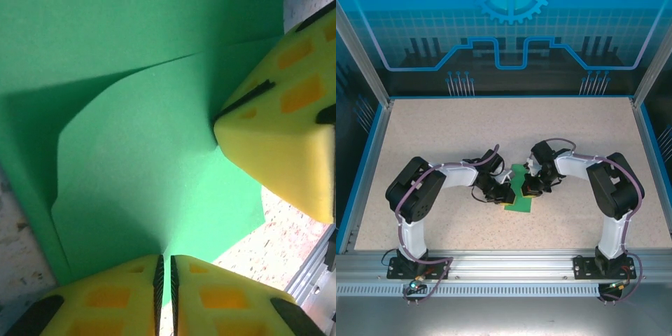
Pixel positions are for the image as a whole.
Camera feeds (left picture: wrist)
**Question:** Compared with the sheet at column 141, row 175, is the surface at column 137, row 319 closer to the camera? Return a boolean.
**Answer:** True

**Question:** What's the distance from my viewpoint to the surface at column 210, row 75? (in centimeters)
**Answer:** 8.0

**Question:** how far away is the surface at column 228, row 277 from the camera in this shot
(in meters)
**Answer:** 0.072

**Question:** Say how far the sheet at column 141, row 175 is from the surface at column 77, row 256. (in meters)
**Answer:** 0.026

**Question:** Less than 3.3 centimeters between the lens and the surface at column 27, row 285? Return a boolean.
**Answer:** False

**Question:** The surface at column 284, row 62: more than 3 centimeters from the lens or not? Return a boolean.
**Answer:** True

